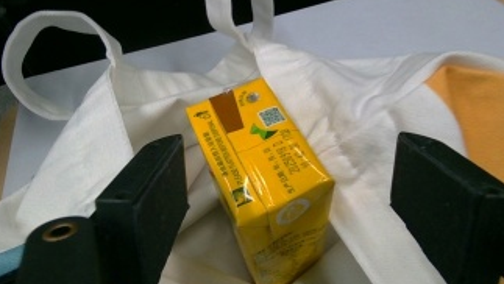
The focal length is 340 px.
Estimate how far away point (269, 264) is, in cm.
15.4
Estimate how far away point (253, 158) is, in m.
0.133
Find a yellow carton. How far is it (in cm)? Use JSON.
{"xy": [262, 180], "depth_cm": 12.6}
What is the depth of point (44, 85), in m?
0.333
